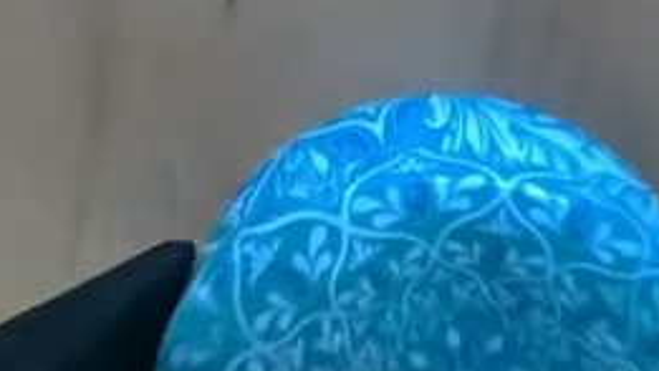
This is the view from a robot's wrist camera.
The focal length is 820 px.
> Need depth of the point at (x=268, y=16) from the camera.
10.2 centimeters
> What's the camera depth reading for the blue patterned bowl near (x=450, y=336)?
7.9 centimeters
> How long would a straight line from the blue patterned bowl near (x=450, y=336) to the point at (x=84, y=41) be?
6.1 centimeters
> What depth would a depth sensor at the camera report for the point at (x=304, y=248)?
8.1 centimeters
> What's the range from the camera to the point at (x=647, y=329)?
7.7 centimeters
> what is distance of the point at (x=84, y=41) to the camera
10.6 centimeters
